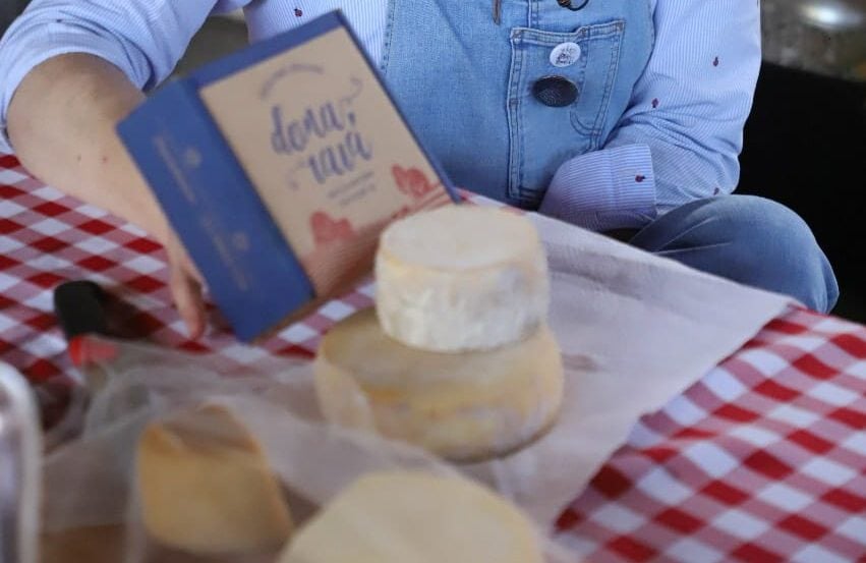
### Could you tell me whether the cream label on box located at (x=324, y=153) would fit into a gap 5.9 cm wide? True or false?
false

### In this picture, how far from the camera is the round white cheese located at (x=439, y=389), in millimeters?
Its depth is about 1069 mm.

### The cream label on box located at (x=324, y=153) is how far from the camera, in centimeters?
The camera is 113.8 cm from the cream label on box located at (x=324, y=153).

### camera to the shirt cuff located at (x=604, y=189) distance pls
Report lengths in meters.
Somewhere near 1.637 m.

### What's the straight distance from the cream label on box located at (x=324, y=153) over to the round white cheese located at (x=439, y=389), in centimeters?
Estimated: 18.4 cm.

